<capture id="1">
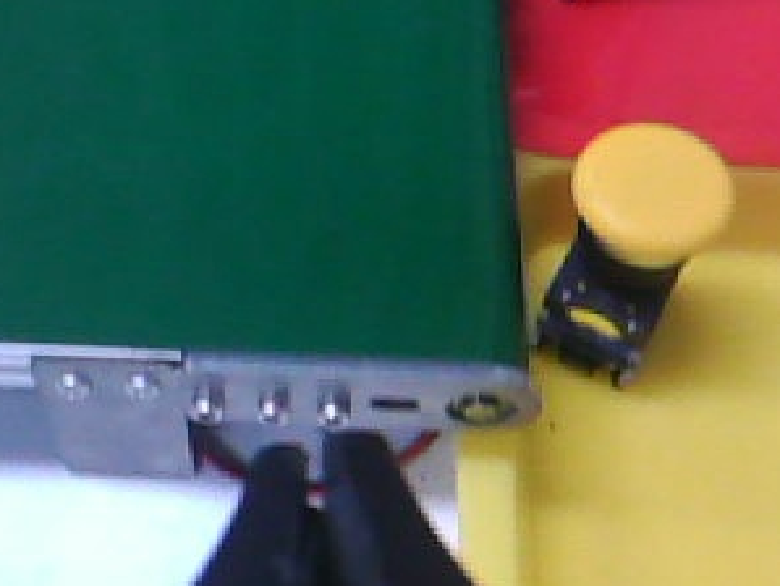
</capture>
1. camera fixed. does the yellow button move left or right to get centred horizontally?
Left.
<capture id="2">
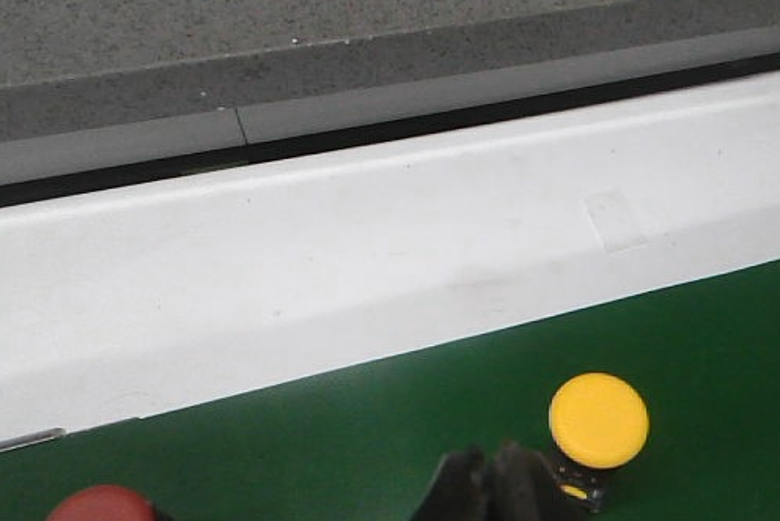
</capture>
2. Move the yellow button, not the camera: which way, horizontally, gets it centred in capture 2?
Left.
